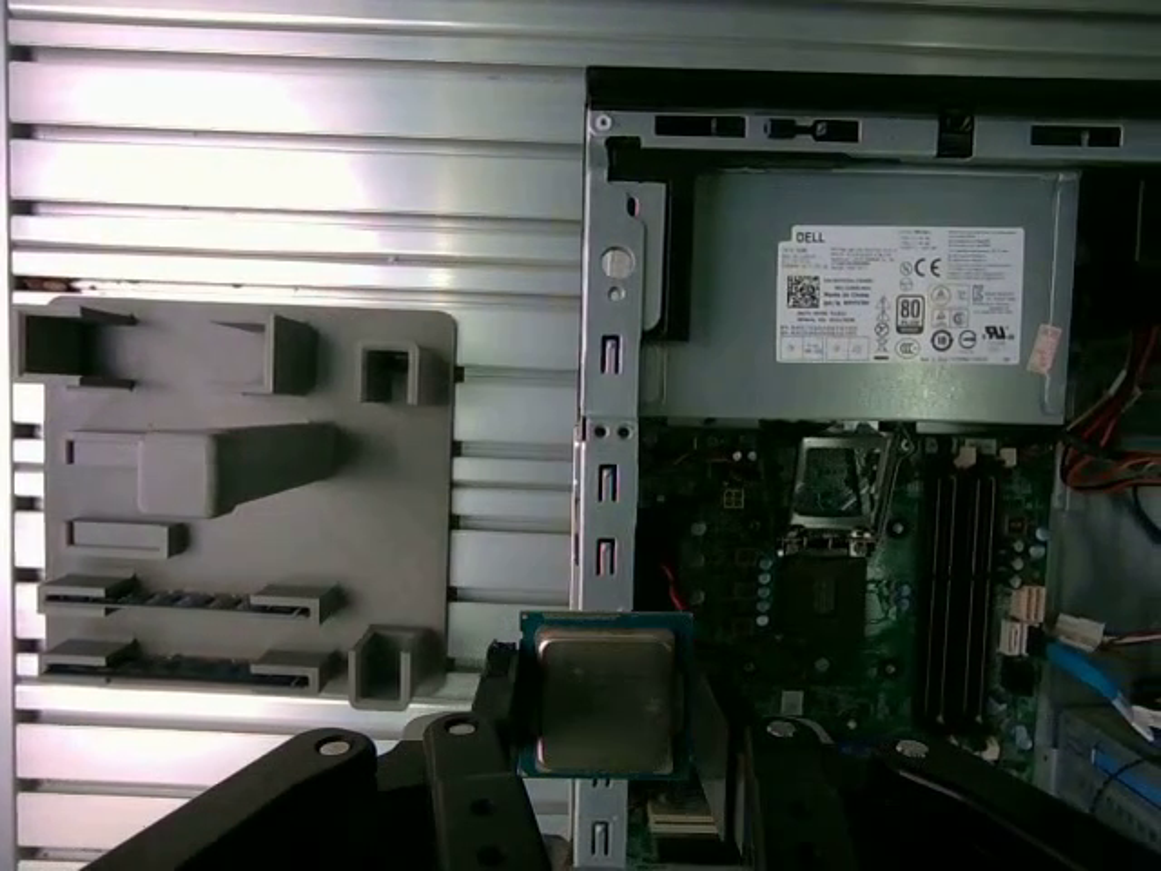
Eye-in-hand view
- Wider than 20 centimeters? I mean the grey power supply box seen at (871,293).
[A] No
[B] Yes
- A
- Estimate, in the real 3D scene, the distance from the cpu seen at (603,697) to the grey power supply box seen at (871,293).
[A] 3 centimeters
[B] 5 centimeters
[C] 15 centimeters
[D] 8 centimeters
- C
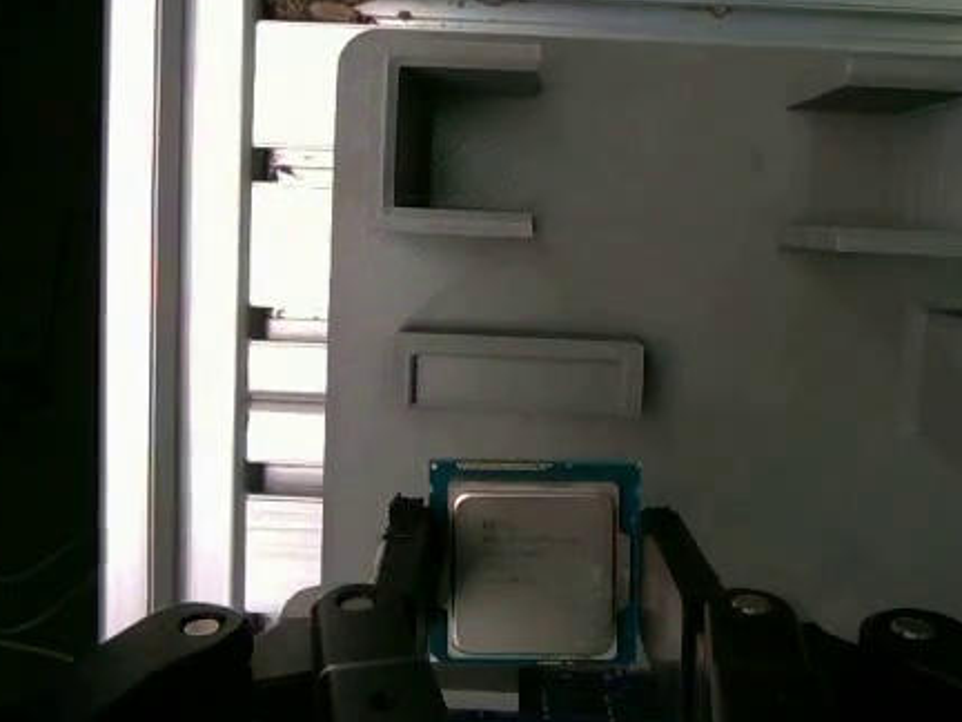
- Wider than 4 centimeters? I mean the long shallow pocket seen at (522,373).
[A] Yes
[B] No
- B
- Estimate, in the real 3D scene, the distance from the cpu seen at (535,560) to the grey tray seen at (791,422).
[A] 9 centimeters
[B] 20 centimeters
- A
